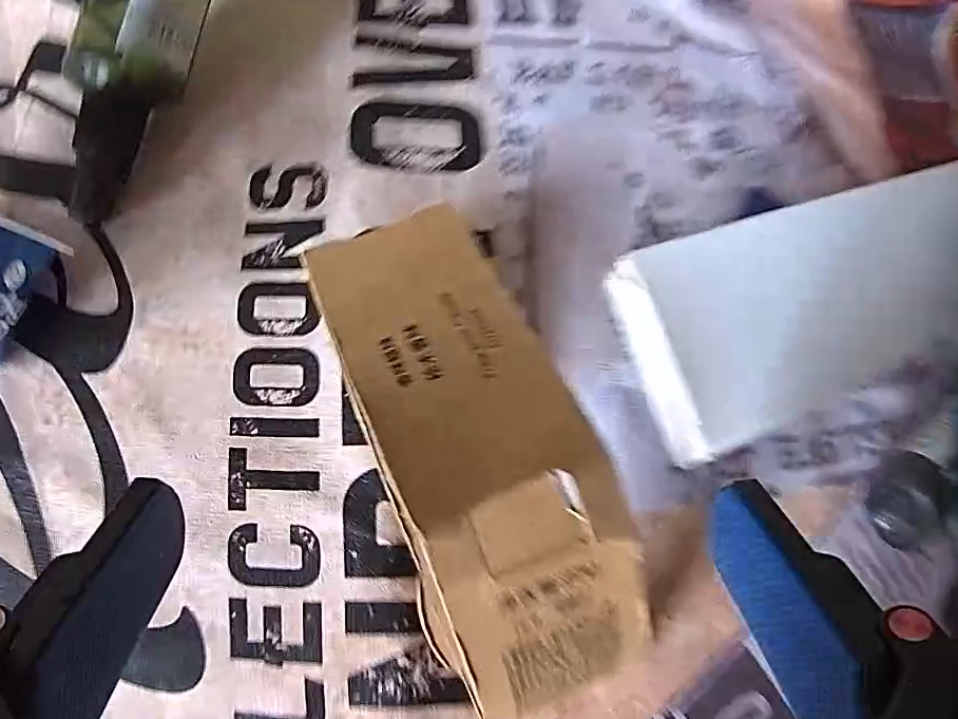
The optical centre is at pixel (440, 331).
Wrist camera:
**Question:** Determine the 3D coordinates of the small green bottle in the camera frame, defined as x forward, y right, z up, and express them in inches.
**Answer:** 6.0, -3.3, 3.2

